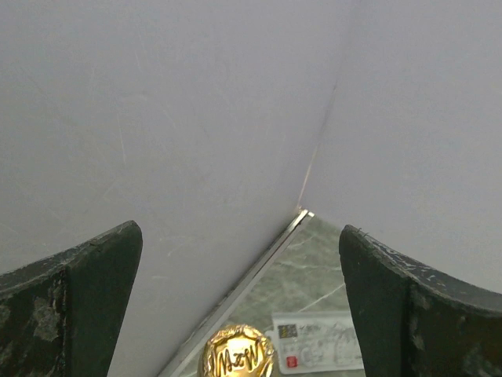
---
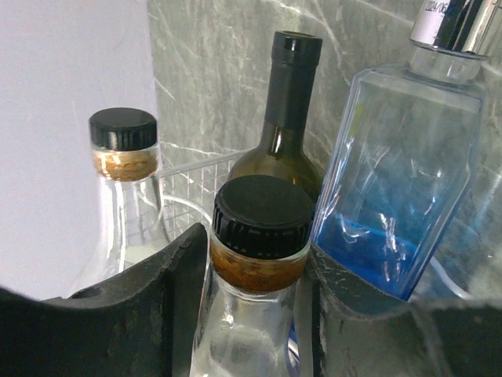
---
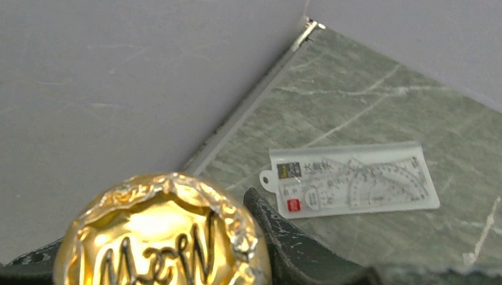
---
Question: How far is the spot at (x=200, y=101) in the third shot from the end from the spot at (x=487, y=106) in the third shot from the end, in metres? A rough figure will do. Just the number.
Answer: 0.38

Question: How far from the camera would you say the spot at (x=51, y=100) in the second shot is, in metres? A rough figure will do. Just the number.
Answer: 0.42

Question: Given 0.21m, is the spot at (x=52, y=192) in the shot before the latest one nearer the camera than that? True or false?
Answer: false

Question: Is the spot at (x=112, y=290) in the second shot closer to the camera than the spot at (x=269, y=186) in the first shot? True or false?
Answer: true

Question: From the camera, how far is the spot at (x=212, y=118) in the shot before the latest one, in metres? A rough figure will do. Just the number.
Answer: 0.38

